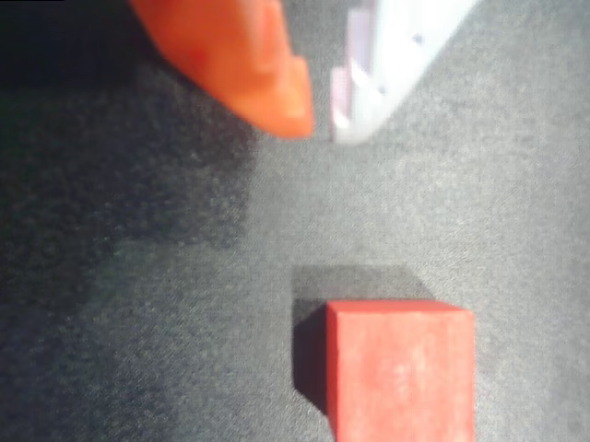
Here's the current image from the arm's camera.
1. How far would I have to move to get from the spot at pixel (121, 299) to the spot at pixel (555, 239) in a straight line? In millimetres, please.
Looks like 74 mm.
2. depth of the spot at pixel (475, 271)
In millimetres, please.
That's 101 mm.
3. How far does the camera sit from the spot at pixel (328, 107)? In millimetres, please.
Somewhere near 100 mm.
